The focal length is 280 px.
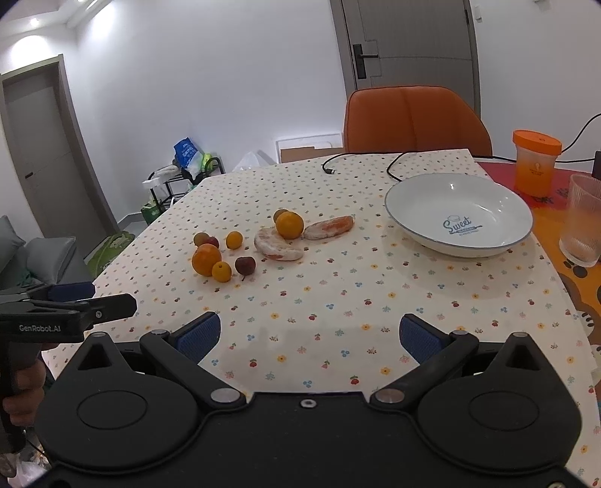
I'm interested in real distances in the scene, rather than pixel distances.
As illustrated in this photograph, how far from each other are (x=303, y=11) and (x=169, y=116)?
4.256 feet

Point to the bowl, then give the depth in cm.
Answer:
(451,195), 39.1 cm

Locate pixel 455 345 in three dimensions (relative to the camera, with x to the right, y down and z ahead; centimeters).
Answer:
(4.7, 3.1, 7.7)

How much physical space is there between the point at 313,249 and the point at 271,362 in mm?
166

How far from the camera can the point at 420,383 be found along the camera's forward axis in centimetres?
6.1

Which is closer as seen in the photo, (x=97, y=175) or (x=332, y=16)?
(x=332, y=16)

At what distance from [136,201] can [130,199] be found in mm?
81

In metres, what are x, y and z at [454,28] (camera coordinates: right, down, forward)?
(0.901, -1.359, 1.152)

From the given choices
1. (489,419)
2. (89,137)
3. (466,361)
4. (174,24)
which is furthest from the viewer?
(89,137)

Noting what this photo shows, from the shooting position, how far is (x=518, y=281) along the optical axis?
0.245 metres

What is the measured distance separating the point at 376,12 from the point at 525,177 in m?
1.551

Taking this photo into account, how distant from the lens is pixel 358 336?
0.791ft

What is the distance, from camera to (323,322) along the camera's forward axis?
0.262 metres

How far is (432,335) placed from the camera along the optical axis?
97 millimetres

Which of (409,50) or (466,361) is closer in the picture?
(466,361)

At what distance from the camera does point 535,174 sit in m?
0.364

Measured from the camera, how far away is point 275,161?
1953 millimetres

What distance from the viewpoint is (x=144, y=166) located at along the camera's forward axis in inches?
85.13

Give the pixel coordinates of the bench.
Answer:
(338, 292)
